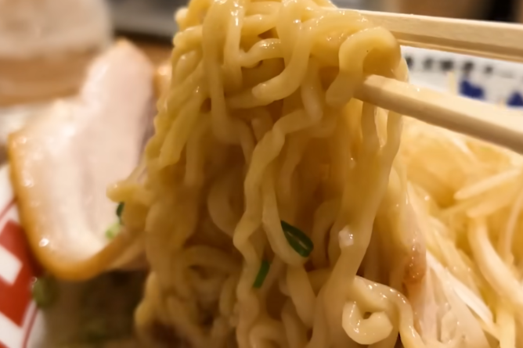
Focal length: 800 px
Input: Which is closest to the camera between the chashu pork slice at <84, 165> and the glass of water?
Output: The chashu pork slice
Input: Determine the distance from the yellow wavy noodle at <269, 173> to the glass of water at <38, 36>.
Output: 24.2 centimetres
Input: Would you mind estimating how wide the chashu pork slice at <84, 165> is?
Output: 4.6 centimetres
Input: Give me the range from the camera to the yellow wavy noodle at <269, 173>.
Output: 22.3 centimetres
